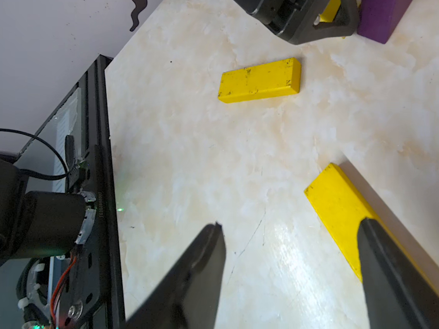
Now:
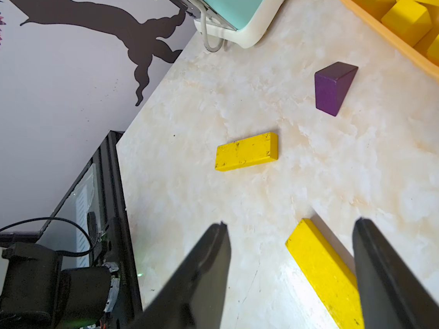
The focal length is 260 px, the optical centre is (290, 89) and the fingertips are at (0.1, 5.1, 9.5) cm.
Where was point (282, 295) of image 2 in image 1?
[293, 253]
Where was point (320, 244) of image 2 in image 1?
[354, 196]
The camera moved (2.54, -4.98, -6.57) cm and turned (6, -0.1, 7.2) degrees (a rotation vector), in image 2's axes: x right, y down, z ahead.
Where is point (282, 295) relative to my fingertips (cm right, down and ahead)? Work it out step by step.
In image 1: (293, 253)
Lens distortion: small
Without the rotation = (293, 253) rotated by (-6, 0.1, -7.2) degrees = (318, 292)
Parallax in x = 318 − 282 = 36 px
Pixels from centre = 318 − 290 = 28 px
Depth = (focal length × move right − pixels from centre × move ahead) ÷ parallax = (260 × 2.54 − 28 × (-6.57)) ÷ 36 = (660.4 − (-183.96)) ÷ 36 = 844.36 ÷ 36 = 23.5 cm
Right of the camera ≈ -0.8 cm
Down from the camera ≈ 17.5 cm
From the fingertips = (right, down, depth) − fingertips = (-0.8, 17.5, 23.5) − (0.1, 5.1, 9.5) = (-0.9, 12.4, 14.0) cm
Between the fingers? no
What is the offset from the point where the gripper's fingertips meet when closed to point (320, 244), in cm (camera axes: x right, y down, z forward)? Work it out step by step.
In image 1: (354, 196)
Lens distortion: small
Without the rotation = (354, 196) rotated by (-6, 0.1, -7.2) degrees = (373, 220)
Parallax in x = 373 − 320 = 53 px
Pixels from centre = 373 − 290 = 83 px
Depth = (focal length × move right − pixels from centre × move ahead) ÷ parallax = (260 × 2.54 − 83 × (-6.57)) ÷ 53 = (660.4 − (-545.31)) ÷ 53 = 1205.71 ÷ 53 = 22.7 cm
Right of the camera ≈ 2.6 cm
Down from the camera ≈ 12.7 cm
From the fingertips = (right, down, depth) − fingertips = (2.6, 12.7, 22.7) − (0.1, 5.1, 9.5) = (2.5, 7.6, 13.2) cm
Between the fingers? no
